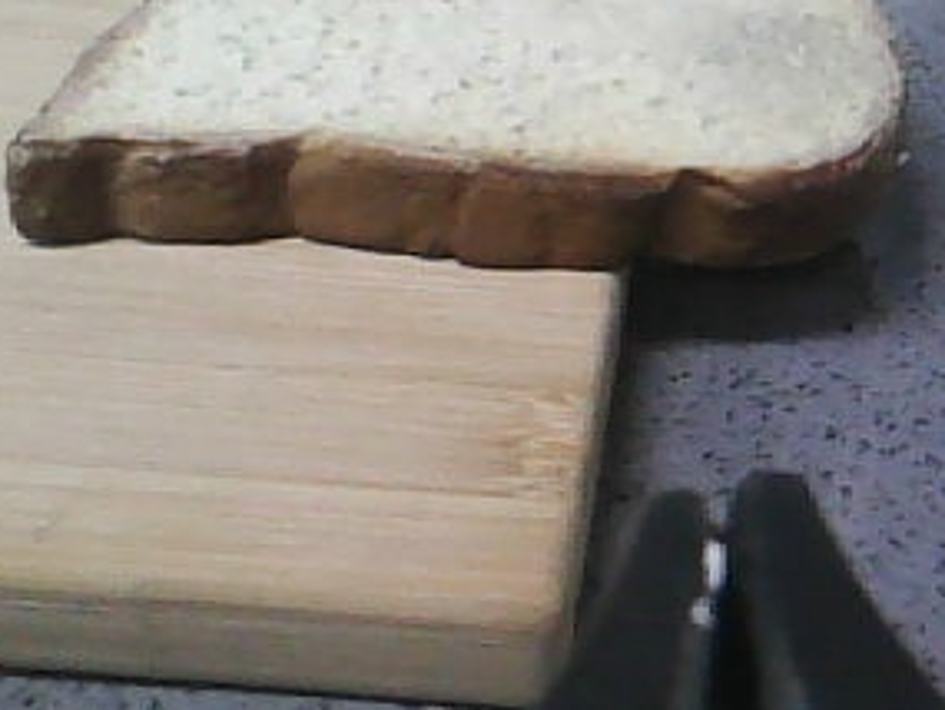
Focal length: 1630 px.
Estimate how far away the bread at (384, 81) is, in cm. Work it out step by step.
Physical size ≈ 13.6 cm
Edges: (78, 66), (903, 108)
Size in pixels = √((903 - 78)² + (108 - 66)²) = 826 px
Distance = focal length × physical size / size in pixels = 1630 × 13.6 / 826 = 26.8 cm
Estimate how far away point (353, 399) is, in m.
0.223
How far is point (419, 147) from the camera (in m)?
0.251
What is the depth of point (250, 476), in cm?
20.7
